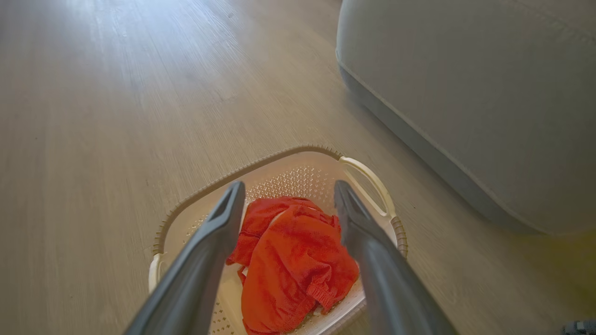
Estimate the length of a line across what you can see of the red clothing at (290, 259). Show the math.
Real span ≈ 17.8 cm
Edges: (273, 199), (306, 314)
Span in the image = √((306 − 273)² + (314 − 199)²) = 120 px
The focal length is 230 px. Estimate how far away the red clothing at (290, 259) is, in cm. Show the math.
Distance = focal length × real span / span in the image = 230 × 17.8 / 120 = 34.1 cm
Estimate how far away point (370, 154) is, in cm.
54.2
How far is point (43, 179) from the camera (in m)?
0.519
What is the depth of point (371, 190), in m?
0.340
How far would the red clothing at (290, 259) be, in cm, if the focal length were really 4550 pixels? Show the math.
Distance = focal length × real span / span in the image = 4550 × 17.8 / 120 = 674.9 cm
